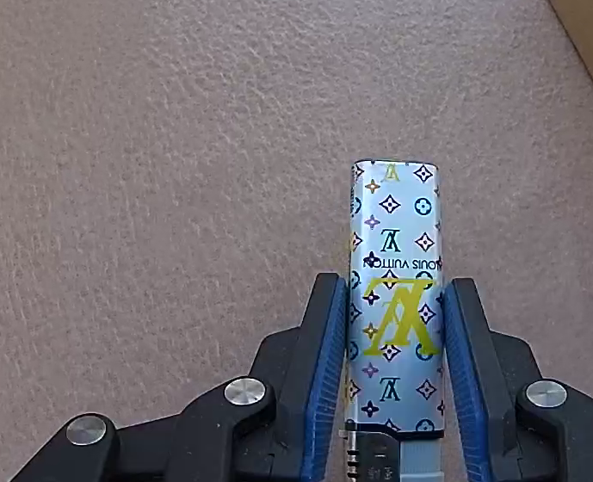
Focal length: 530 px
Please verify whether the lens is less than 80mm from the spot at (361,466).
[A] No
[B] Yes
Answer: A
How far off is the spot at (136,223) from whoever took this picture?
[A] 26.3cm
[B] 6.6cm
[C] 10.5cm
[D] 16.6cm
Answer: D
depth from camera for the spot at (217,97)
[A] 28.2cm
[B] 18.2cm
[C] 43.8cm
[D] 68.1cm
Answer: B
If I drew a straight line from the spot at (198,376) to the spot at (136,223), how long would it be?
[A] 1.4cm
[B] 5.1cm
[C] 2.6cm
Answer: B
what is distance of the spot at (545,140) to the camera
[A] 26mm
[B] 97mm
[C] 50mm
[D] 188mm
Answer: D
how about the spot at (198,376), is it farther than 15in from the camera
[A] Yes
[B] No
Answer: B
